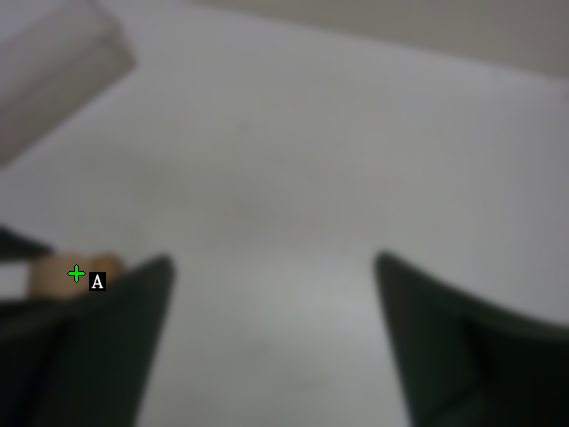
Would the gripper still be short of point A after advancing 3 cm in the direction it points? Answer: Yes.
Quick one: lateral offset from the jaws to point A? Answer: Left 14.7 cm.
